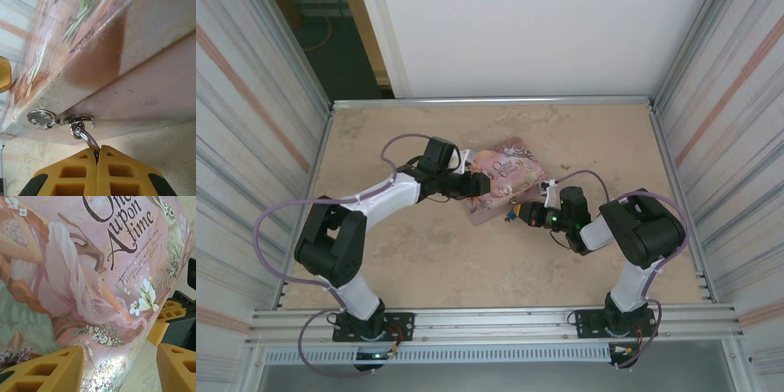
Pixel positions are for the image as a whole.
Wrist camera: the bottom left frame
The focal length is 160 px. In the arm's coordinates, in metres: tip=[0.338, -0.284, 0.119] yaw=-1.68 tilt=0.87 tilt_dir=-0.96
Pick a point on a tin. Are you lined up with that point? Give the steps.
Tin: at (90, 277)
Going straight down, the gripper lands at: (98, 344)
Error right in the image ~ -0.008 m
Error up in the image ~ 0.045 m
Image right, in the arm's axes = (cos(yaw), sin(yaw)) = (cos(-1.68), sin(-1.68)) = (-0.109, -0.994)
Image up, in the arm's axes = (-sin(yaw), cos(yaw)) = (0.994, -0.109)
Move = error right * image right + error up * image up = -0.008 * (-0.109, -0.994) + 0.045 * (0.994, -0.109) = (0.046, 0.003) m
Target = tip + move = (0.338, -0.284) + (0.046, 0.003) = (0.384, -0.281) m
Length of the move = sqrt(0.046**2 + 0.003**2) = 0.046 m
Lined up (within 0.02 m)? 0.046 >= 0.02, so no
